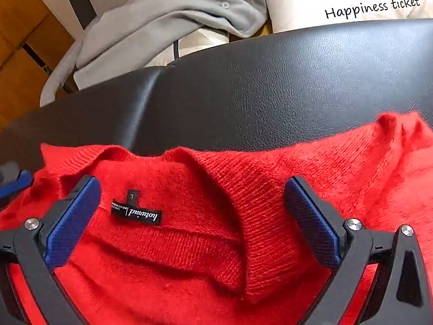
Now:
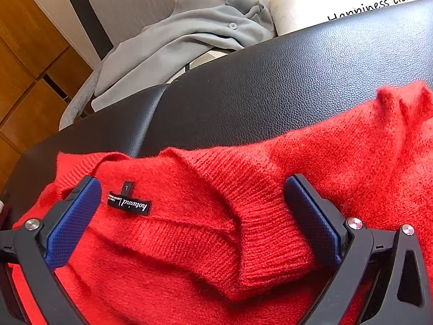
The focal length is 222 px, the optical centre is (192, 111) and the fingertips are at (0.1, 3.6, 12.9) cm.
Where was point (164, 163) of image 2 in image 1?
[172, 170]
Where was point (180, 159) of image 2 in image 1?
[190, 160]
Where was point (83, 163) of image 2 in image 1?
[78, 156]
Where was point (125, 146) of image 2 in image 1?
[119, 134]
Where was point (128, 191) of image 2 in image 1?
[135, 199]
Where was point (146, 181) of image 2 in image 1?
[154, 189]
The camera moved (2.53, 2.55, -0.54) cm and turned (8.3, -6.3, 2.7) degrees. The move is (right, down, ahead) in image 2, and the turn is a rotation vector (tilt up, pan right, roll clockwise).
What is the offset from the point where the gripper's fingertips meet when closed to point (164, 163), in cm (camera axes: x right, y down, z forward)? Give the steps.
Match in image 1: (172, 170)
Lens distortion: small
Without the rotation = (172, 170) rotated by (-8.3, 6.3, -2.7) degrees = (200, 206)
Parallax in y = 206 − 163 = 43 px
Pixels from centre = 206 − 111 = 95 px
Depth = (focal length × move down − pixels from centre × move ahead) / parallax = (222 × 2.55 − 95 × (-0.54)) / 43 = (566.1 − (-51.3)) / 43 = 617.4 / 43 = 14.4 cm
Right of the camera = (x − centre x) × depth / focal length = (164 − 192) × 14.4 / 222 = -1.8 cm
Down from the camera = (y − centre y) × depth / focal length = (163 − 111) × 14.4 / 222 = 3.4 cm
From the fingertips = (right, down, depth) − fingertips = (-1.8, 3.4, 14.4) − (0.1, 3.6, 12.9) = (-1.9, -0.2, 1.5) cm
Between the fingers? maybe
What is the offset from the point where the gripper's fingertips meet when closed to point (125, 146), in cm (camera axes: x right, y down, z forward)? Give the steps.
Match in image 1: (119, 134)
Lens distortion: small
Without the rotation = (119, 134) rotated by (-8.3, 6.3, -2.7) degrees = (146, 169)
Parallax in y = 169 − 146 = 23 px
Pixels from centre = 169 − 111 = 58 px
Depth = (focal length × move down − pixels from centre × move ahead) / parallax = (222 × 2.55 − 58 × (-0.54)) / 23 = (566.1 − (-31.32)) / 23 = 597.42 / 23 = 26.0 cm
Right of the camera ≈ -8.1 cm
Down from the camera ≈ 4.3 cm
From the fingertips = (right, down, depth) − fingertips = (-8.1, 4.3, 26.0) − (0.1, 3.6, 12.9) = (-8.2, 0.7, 13.1) cm
Between the fingers? no
